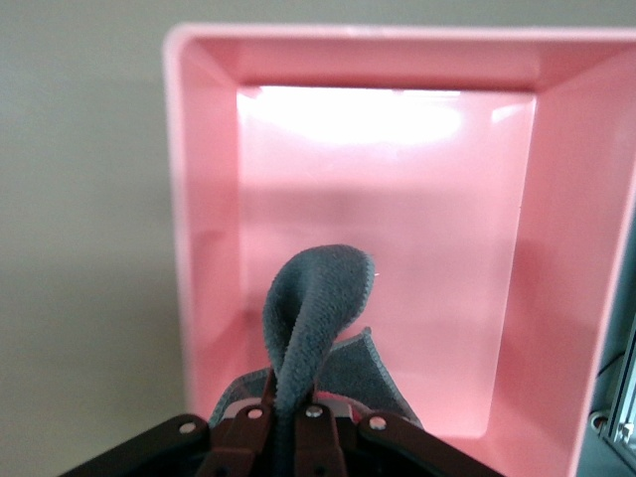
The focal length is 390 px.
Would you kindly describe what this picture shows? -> A black gripper holds a folded grey-blue cloth over an empty pink bin on a plain greyish surface.
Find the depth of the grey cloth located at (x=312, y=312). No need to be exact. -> 137 millimetres
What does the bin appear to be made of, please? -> It appears to be made of smooth, shiny plastic.
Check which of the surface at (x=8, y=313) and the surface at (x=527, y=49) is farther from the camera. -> the surface at (x=8, y=313)
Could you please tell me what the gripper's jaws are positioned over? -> The gripper's jaws are over the edge of an open pink bin.
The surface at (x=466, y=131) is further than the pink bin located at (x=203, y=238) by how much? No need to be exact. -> 47 millimetres
